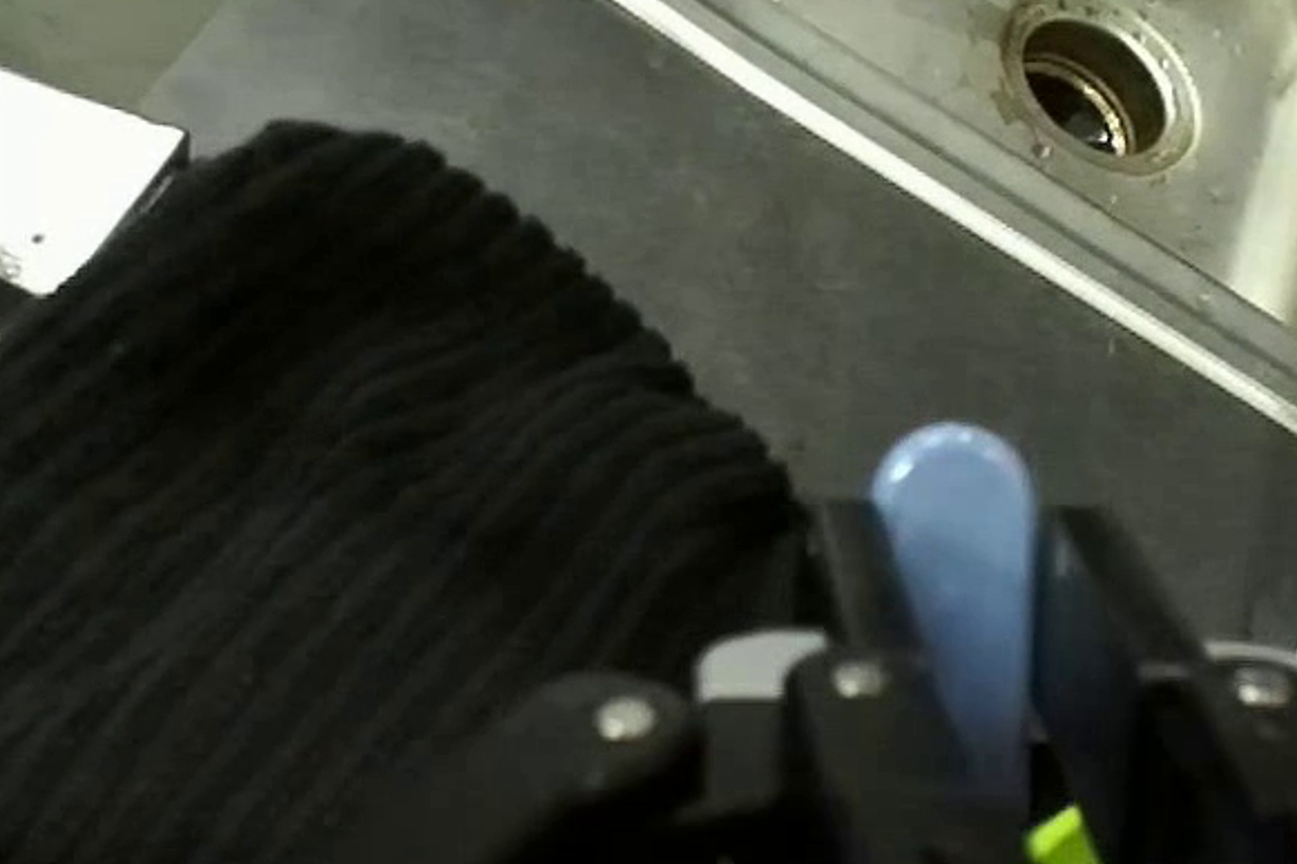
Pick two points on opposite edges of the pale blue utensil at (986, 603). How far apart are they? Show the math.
Real size ≈ 3.3 cm
Endpoints: (929, 424), (1031, 741)
Size in the image = √((1031 − 929)² + (741 − 424)²) = 333 px
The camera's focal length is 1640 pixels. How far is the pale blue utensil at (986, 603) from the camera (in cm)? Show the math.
Distance from the camera = focal length × real size / size in the image = 1640 × 3.3 / 333 = 16.3 cm
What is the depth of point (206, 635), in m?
0.194
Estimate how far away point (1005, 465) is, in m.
0.161
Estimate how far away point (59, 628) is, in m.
0.201
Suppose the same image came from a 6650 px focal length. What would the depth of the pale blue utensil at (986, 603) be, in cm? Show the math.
Distance from the camera = focal length × real size / size in the image = 6650 × 3.3 / 333 = 65.9 cm
